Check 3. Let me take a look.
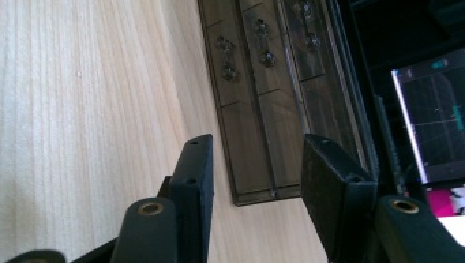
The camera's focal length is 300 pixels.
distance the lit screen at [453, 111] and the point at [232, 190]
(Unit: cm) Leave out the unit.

156.5

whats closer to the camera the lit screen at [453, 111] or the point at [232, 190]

point at [232, 190]

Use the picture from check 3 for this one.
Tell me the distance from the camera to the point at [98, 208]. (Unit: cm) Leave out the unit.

13.3

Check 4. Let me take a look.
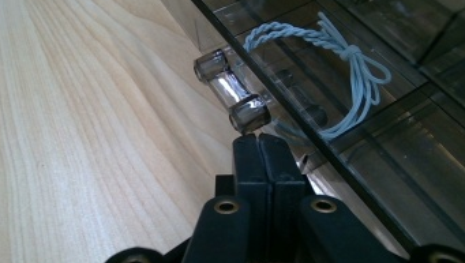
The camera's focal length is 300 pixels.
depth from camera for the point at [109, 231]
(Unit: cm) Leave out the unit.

13.5

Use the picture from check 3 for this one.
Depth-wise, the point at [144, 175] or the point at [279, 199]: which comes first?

point at [144, 175]

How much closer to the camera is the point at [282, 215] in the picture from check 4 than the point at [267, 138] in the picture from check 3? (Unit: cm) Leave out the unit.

15.0

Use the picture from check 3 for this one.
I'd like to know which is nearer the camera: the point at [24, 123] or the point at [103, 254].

point at [103, 254]

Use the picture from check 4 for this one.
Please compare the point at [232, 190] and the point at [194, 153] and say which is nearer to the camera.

point at [232, 190]

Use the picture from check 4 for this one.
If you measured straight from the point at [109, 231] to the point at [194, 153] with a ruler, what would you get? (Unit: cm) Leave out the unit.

5.4

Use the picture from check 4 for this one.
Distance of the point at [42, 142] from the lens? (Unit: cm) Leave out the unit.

16.0

